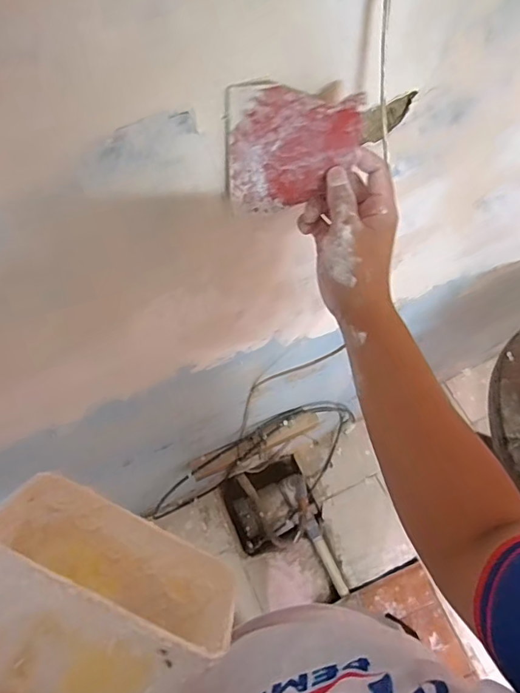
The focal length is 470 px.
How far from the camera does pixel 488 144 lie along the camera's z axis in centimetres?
55.7

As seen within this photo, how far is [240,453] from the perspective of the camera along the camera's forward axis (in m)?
1.168

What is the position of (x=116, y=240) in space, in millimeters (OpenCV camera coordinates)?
(-130, -97, 428)

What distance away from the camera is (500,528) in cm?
37.7

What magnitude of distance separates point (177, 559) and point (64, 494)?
0.115 meters

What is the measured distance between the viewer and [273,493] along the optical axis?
1519 mm

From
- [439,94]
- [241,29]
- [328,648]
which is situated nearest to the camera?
[241,29]

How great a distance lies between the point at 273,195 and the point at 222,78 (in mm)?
116

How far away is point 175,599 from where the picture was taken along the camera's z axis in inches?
16.68

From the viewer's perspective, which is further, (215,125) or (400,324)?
(400,324)

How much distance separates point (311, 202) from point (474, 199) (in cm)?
35.4

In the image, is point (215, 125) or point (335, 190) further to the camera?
point (335, 190)

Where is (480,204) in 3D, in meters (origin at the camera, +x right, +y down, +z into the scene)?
(0.325, -0.210, 0.695)

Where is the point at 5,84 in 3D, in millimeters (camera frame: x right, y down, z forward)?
(-153, -157, 283)

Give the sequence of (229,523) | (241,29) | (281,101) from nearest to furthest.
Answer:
(241,29)
(281,101)
(229,523)

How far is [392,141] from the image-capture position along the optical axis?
1.604 ft

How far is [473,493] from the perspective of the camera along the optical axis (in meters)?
0.387

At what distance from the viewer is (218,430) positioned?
3.453 feet

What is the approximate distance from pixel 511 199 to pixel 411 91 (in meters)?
0.380

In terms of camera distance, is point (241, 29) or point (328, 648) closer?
point (241, 29)

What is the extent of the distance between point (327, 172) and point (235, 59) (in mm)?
126

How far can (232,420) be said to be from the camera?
1.040m

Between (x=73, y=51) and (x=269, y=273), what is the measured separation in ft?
1.187
